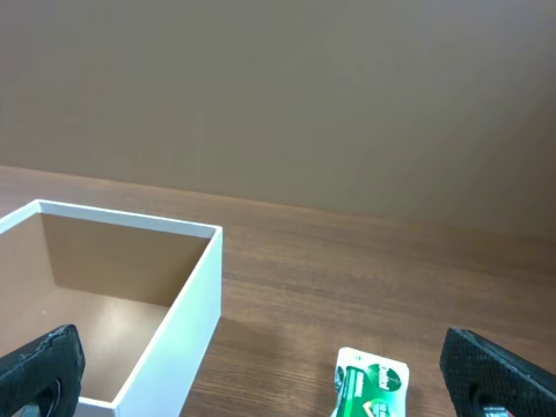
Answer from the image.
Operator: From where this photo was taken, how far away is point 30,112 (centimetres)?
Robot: 64.2 cm
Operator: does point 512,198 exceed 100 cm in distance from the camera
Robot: nope
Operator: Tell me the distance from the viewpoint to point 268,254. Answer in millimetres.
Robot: 494 mm
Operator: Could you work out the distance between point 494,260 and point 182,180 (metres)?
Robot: 0.501 m
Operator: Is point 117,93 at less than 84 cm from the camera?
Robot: yep
